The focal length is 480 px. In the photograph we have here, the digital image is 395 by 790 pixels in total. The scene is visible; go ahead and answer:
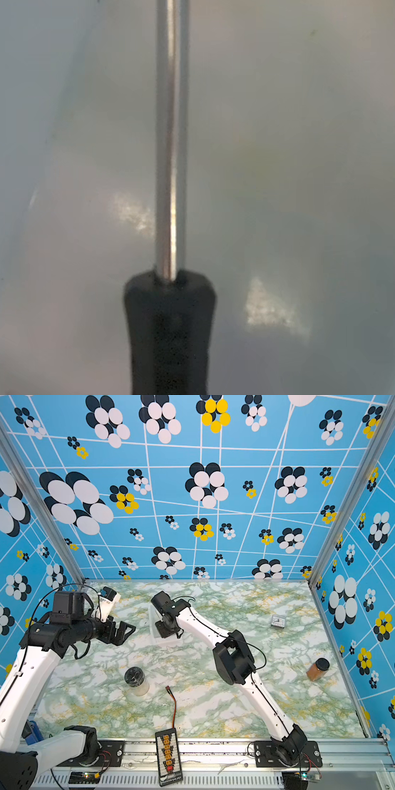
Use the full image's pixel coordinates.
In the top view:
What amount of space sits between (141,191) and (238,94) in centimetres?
3.4

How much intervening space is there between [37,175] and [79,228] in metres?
0.017

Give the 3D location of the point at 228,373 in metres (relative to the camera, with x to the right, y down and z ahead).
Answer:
(0.008, 0.044, 0.128)

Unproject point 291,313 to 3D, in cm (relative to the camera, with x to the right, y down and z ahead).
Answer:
(2.4, 2.8, 12.8)

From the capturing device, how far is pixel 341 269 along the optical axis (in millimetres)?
128

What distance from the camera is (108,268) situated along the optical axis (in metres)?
0.125

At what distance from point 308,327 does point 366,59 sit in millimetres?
65

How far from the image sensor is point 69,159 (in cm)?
12.3

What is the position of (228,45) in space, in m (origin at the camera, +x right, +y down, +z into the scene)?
(0.007, -0.036, 0.125)

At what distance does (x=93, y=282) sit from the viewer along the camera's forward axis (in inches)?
4.93

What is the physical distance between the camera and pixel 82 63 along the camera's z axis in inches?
4.82

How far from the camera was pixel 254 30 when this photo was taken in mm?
125

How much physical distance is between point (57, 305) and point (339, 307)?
74 millimetres

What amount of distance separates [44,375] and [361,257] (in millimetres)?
88

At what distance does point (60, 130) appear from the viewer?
0.123 m

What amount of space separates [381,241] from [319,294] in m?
0.020

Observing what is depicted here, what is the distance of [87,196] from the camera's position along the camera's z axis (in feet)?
0.408

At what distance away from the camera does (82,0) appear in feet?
0.395
